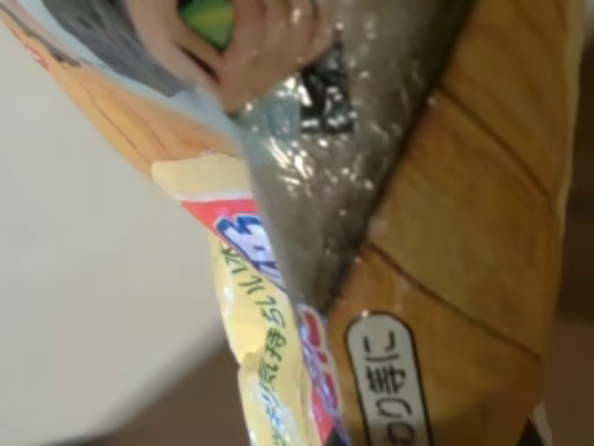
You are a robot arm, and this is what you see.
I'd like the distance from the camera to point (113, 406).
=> Maybe 473 millimeters.
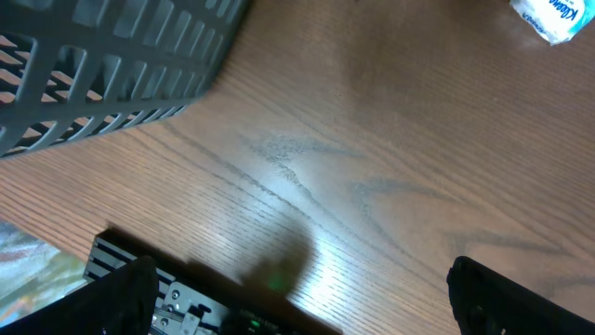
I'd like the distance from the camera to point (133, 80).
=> Maybe 179 millimeters.
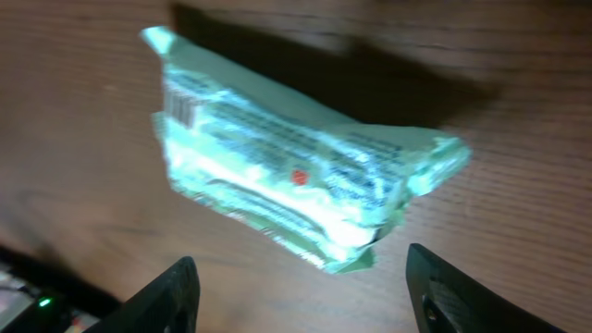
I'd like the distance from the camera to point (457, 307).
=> Maybe 65 millimeters.
